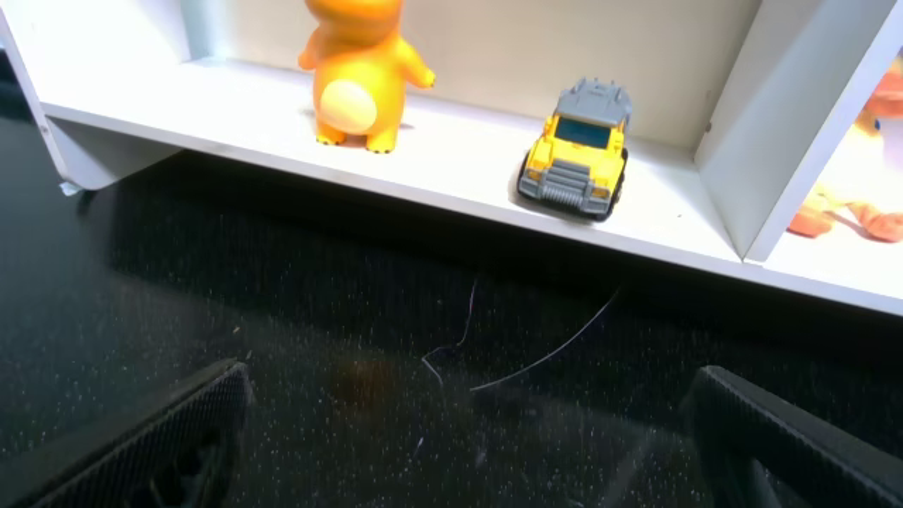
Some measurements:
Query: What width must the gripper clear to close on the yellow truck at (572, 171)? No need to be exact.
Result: 5 cm
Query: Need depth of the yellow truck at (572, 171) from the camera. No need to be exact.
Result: 27 cm
